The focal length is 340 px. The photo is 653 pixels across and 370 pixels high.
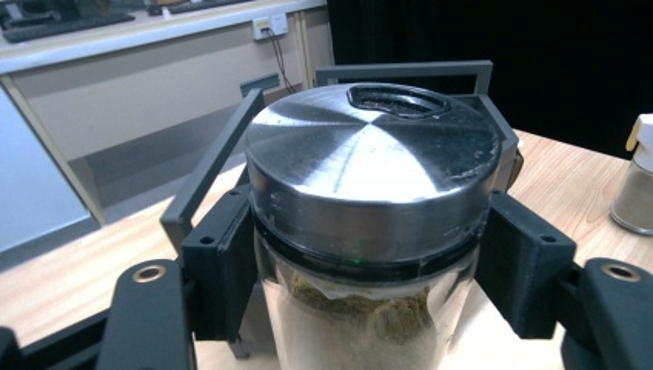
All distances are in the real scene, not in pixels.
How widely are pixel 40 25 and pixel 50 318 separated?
4.533 feet

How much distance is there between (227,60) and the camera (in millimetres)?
1439

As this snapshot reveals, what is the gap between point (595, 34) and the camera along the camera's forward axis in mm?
960

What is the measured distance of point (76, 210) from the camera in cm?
135.2

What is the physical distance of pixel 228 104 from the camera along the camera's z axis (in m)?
1.548

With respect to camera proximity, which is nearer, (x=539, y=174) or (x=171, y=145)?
(x=539, y=174)

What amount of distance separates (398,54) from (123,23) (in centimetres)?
120.7

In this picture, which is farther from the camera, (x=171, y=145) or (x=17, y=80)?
(x=171, y=145)

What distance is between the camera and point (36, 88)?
1.091 metres

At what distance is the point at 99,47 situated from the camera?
112.8 centimetres

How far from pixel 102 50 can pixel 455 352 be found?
4.492 feet

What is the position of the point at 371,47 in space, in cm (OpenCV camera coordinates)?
(21.5, -66.1, 159.2)

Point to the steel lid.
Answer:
(368, 165)

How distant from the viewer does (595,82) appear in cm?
100.5

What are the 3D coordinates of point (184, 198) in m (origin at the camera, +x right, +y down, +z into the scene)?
(-0.088, 0.008, 0.207)

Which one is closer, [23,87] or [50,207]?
[23,87]

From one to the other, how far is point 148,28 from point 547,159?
131.5cm

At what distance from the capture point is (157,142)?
2.059 m
